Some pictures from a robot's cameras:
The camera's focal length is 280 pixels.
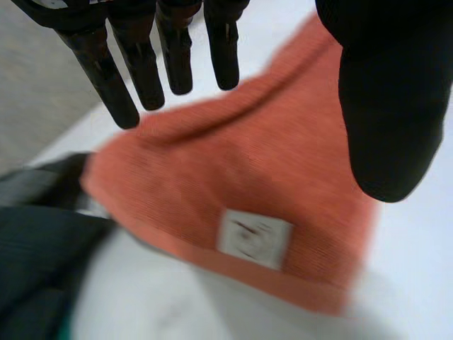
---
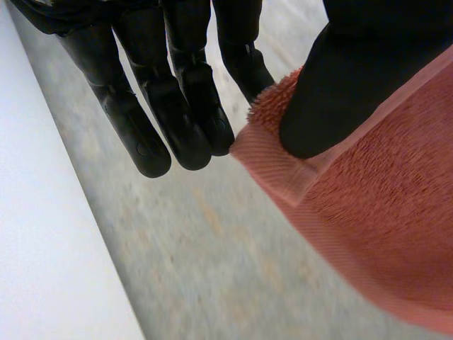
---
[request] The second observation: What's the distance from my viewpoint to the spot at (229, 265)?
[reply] The spot at (229, 265) sits about 52.3 cm away.
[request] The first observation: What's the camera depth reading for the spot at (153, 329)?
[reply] Its depth is about 20.1 cm.
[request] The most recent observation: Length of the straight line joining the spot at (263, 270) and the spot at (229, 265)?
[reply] 6.4 cm or so.
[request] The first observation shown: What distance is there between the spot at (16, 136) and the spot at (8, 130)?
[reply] roughly 1.7 cm
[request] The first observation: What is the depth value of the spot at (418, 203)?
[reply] Looks like 17.9 cm.
